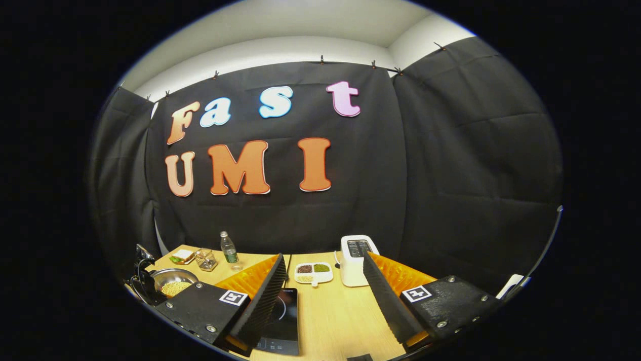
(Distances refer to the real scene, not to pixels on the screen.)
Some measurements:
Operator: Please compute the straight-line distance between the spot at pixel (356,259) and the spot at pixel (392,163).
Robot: A string stretched from the spot at pixel (356,259) to the spot at pixel (392,163) would measure 25.4 inches.
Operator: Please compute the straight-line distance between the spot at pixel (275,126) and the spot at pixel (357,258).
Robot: A string stretched from the spot at pixel (275,126) to the spot at pixel (357,258) would measure 30.0 inches.
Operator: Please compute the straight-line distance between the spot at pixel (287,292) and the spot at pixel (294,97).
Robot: A string stretched from the spot at pixel (287,292) to the spot at pixel (294,97) would measure 40.0 inches.
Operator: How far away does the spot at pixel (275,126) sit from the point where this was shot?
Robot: Seen from the camera, the spot at pixel (275,126) lies at a depth of 30.6 inches.
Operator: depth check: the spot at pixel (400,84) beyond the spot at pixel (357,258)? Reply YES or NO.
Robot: YES
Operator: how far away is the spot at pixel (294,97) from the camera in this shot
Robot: From where the picture was taken, the spot at pixel (294,97) is about 31.1 inches away.
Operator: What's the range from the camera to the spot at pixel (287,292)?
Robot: The depth of the spot at pixel (287,292) is 15.7 inches.
